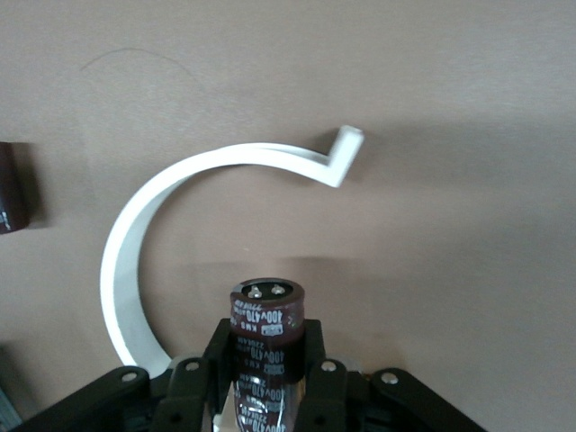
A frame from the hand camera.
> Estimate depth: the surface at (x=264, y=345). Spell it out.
Thirteen centimetres.
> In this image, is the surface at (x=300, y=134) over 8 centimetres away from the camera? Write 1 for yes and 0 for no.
1
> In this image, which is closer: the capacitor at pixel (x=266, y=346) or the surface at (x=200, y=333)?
The capacitor at pixel (x=266, y=346).
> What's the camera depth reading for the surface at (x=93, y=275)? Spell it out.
Twenty centimetres.
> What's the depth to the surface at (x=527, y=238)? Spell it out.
Eighteen centimetres.
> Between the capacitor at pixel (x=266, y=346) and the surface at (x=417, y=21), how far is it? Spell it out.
Sixteen centimetres.
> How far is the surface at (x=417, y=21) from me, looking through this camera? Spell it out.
Sixteen centimetres.
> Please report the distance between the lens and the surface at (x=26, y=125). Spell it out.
Eighteen centimetres.
